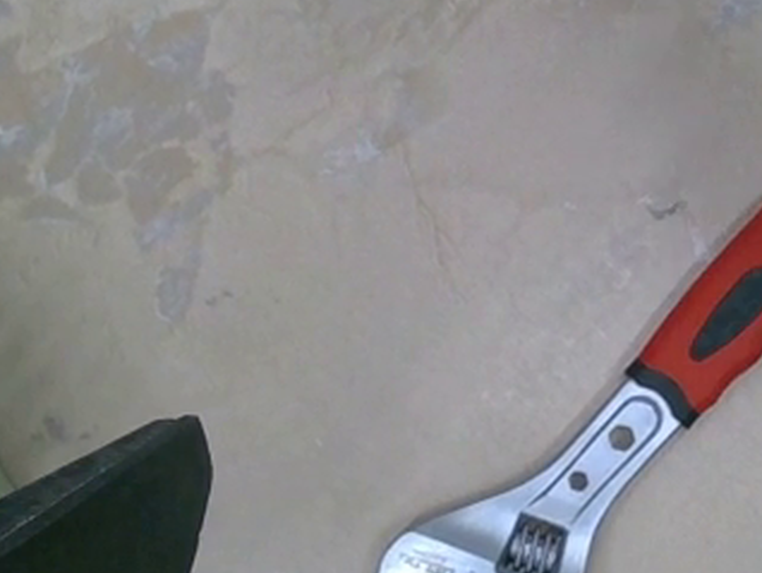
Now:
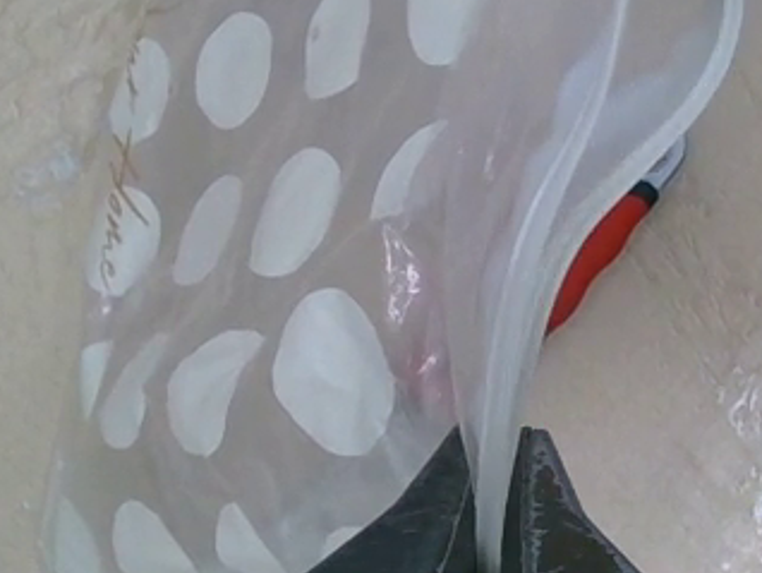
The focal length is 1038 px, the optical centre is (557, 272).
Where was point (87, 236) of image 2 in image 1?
[380, 212]
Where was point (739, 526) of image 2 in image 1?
out of view
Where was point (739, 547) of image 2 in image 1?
out of view
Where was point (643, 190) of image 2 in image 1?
out of view
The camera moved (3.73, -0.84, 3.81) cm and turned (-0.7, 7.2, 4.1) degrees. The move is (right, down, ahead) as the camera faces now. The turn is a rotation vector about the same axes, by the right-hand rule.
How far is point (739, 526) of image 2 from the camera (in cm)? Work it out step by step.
Match in image 1: out of view, so can't triangulate
Estimated depth ≈ 33.9 cm
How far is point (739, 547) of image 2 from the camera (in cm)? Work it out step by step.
Match in image 1: out of view, so can't triangulate
Estimated depth ≈ 33.8 cm
